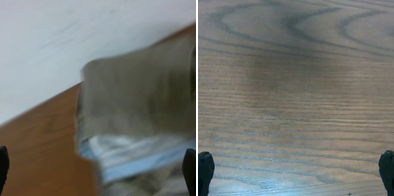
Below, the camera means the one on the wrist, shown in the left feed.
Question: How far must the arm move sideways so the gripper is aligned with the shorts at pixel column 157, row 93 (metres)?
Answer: Right by 0.099 m

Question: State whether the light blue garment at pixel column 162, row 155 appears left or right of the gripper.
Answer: Right

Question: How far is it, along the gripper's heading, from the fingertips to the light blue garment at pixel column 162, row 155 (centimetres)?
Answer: 11.2 cm

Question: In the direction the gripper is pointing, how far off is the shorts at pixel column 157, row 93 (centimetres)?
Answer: 19.3 cm

